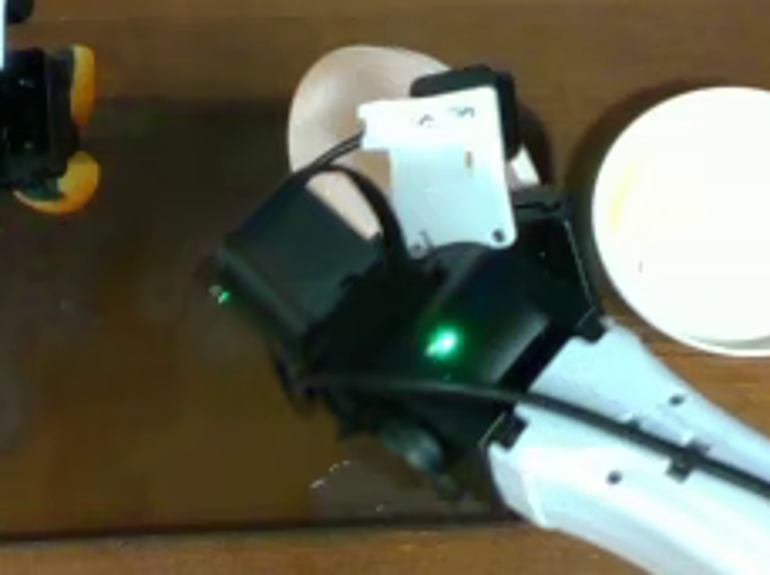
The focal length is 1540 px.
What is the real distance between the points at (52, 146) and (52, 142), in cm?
0.2
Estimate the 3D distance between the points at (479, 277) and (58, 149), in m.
0.302
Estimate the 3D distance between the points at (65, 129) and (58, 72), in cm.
9.2
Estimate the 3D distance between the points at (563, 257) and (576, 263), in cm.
0.7
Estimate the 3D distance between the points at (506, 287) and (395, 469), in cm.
7.6
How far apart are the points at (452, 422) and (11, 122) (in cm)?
35.4
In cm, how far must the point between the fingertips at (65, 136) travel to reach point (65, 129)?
1.3
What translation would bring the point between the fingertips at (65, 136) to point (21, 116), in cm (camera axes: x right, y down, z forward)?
-0.1, 0.1, -10.4
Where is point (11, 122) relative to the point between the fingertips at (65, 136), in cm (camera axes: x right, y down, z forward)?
-0.6, 0.4, -10.4
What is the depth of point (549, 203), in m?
0.675
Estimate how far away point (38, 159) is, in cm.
76.8
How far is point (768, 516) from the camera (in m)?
0.473
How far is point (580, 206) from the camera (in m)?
0.673
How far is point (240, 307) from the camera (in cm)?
61.2
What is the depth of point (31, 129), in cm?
76.9
